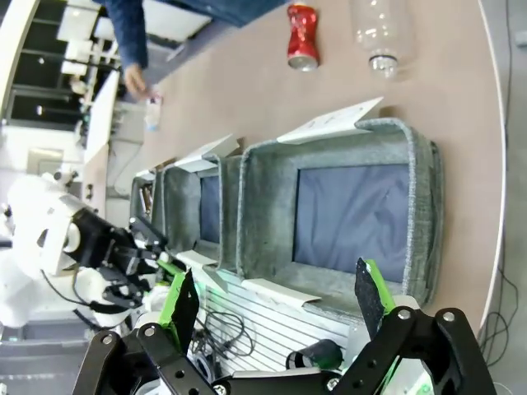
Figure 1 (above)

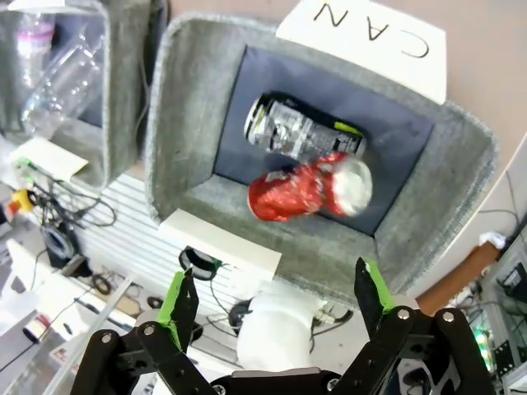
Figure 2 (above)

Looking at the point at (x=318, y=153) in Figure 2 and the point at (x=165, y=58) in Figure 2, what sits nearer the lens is the point at (x=165, y=58) in Figure 2.
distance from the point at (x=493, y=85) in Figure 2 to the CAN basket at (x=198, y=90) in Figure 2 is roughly 29.2 cm
